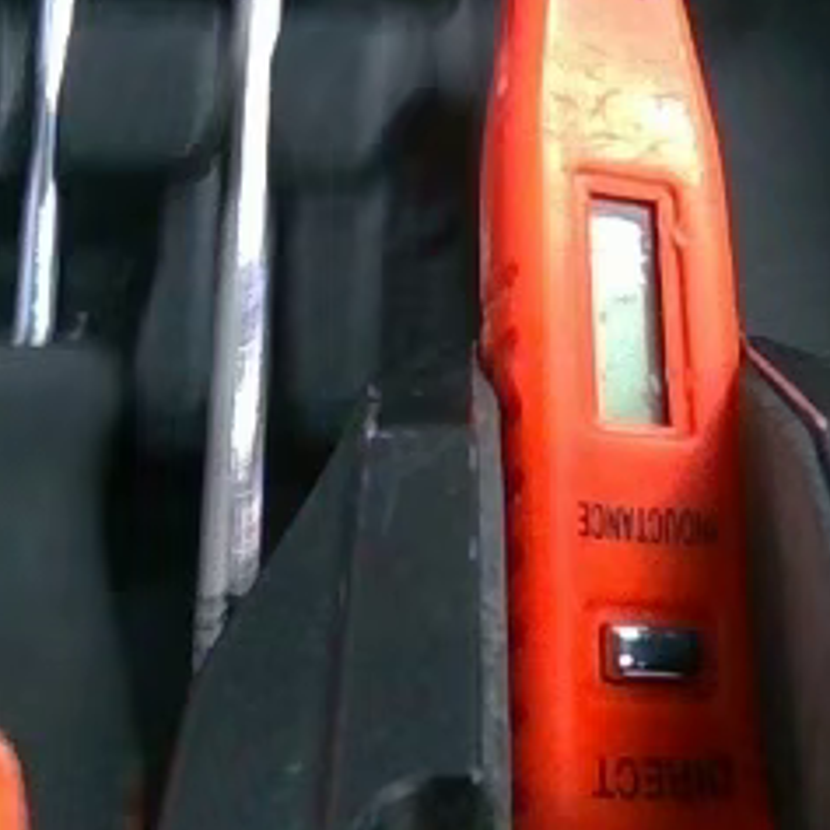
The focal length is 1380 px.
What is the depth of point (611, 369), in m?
0.088
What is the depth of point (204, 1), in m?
0.155
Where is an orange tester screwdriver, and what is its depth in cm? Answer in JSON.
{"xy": [607, 173], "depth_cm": 9.5}
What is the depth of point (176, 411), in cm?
13.3
